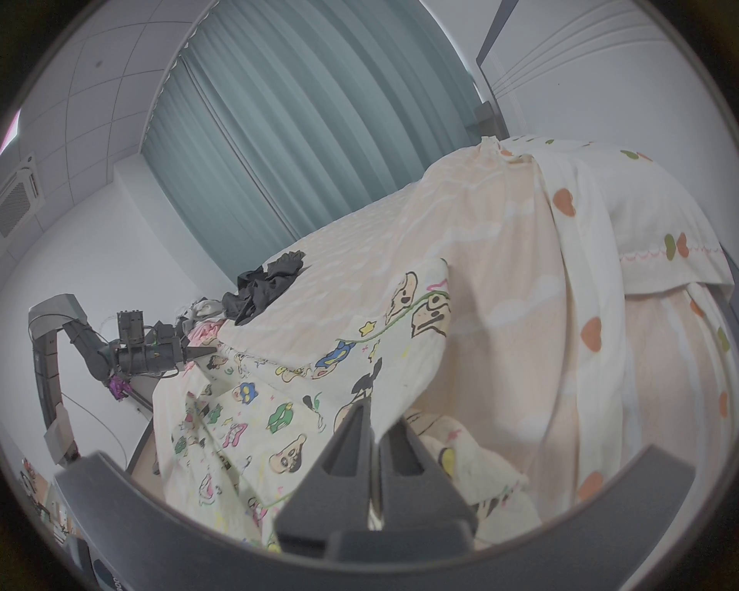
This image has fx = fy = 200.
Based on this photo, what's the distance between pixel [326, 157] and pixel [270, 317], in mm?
1246mm
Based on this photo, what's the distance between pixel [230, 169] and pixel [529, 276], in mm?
2169mm
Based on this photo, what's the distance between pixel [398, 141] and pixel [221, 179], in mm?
1650mm
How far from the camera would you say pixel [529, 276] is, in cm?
11.4cm
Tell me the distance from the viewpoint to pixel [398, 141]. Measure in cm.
105.8cm
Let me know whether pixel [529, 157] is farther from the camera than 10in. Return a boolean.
false
